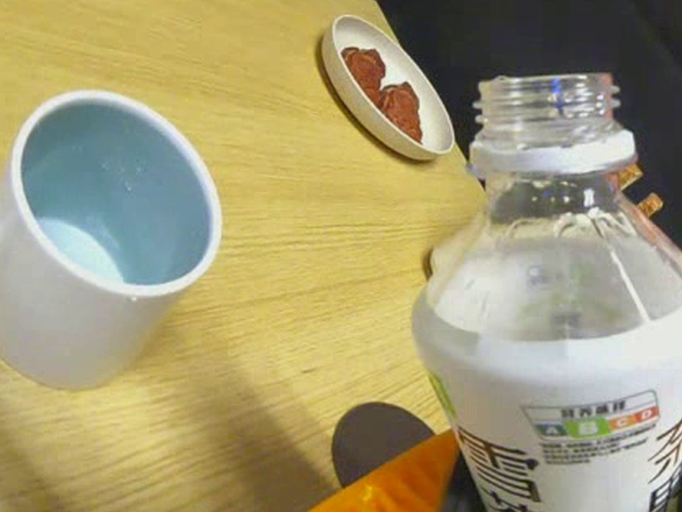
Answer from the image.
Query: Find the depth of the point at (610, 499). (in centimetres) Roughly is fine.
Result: 9 centimetres
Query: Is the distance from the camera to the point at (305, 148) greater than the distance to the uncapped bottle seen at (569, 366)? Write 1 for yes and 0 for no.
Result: 1
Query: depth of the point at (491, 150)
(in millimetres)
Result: 87 millimetres
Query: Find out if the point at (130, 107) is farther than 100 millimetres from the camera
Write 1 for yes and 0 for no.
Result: 1
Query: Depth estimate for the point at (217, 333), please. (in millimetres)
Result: 270 millimetres
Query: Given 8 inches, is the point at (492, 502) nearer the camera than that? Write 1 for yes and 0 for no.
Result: 1
